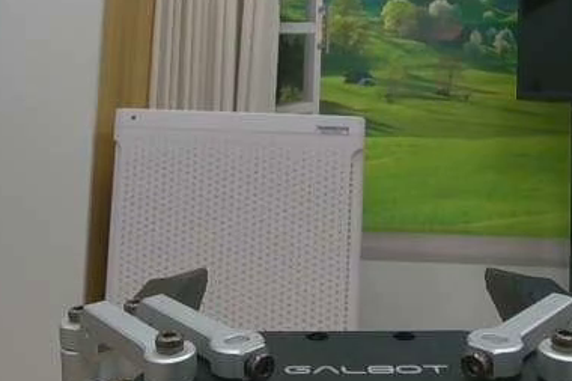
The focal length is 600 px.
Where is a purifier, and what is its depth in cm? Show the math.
Pixel: (237, 217)
Edge pixels: (111, 216), (359, 225)
Span in pixels = √((359 − 111)² + (225 − 216)²) = 248 px
Physical span ≈ 54.2 cm
Depth = focal length × physical span ÷ span in pixels = 600 × 54.2 ÷ 248 = 131.1 cm
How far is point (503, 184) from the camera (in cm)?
175.9
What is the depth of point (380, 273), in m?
1.768
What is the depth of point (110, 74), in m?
1.432
